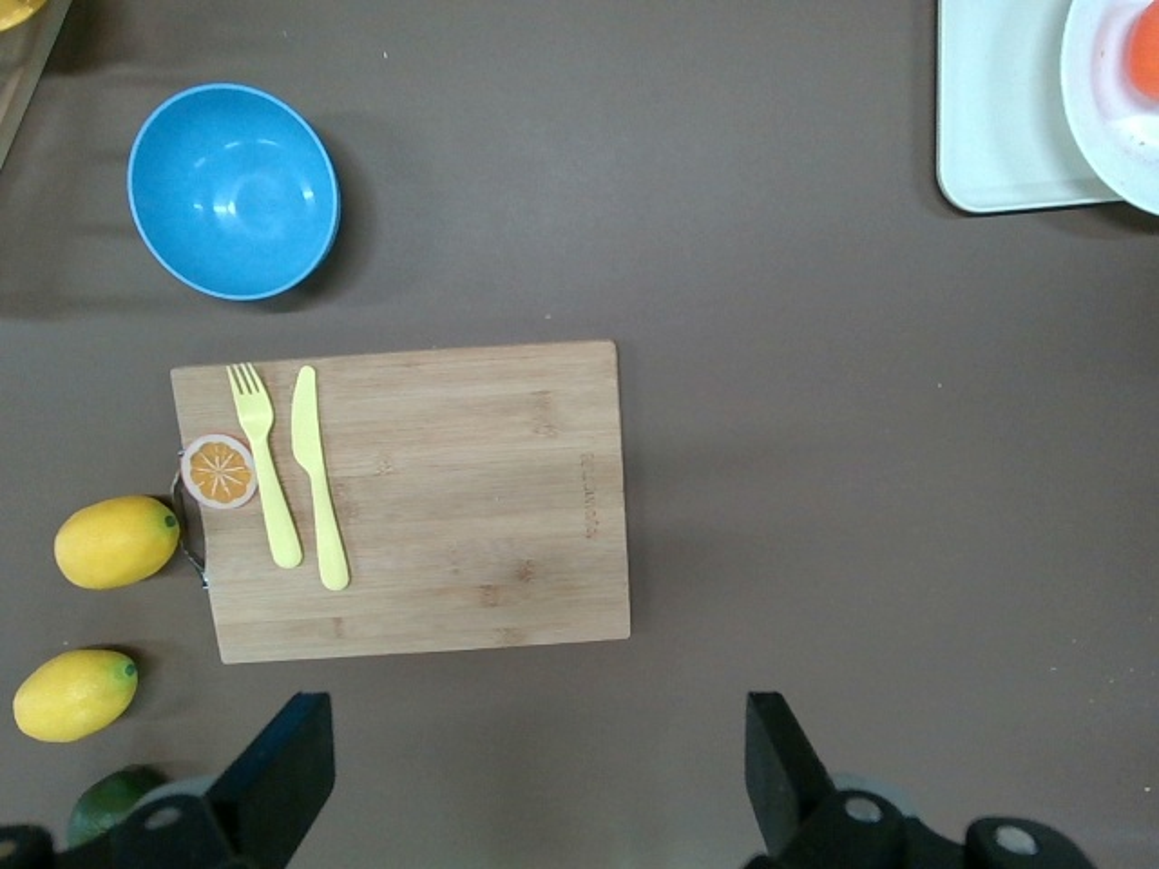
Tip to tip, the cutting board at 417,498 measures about fourteen inches.
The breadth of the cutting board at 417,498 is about nine inches.
